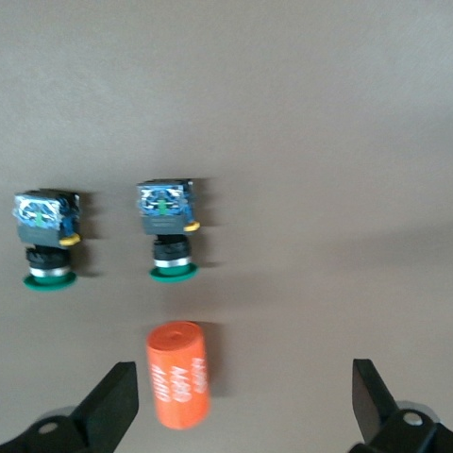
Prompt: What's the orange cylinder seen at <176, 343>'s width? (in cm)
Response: Just about 4.5 cm.

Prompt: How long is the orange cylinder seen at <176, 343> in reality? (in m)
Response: Somewhere around 0.090 m.

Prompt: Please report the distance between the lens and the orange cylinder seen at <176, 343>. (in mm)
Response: About 301 mm from the camera.

